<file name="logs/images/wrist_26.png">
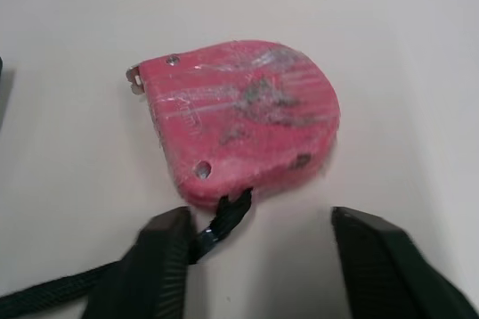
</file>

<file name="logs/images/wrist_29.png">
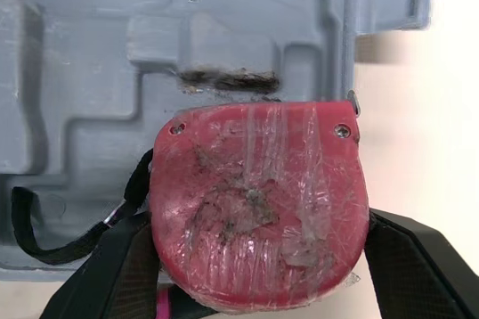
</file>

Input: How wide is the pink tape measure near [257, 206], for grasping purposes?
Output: I'd estimate 5.4 cm.
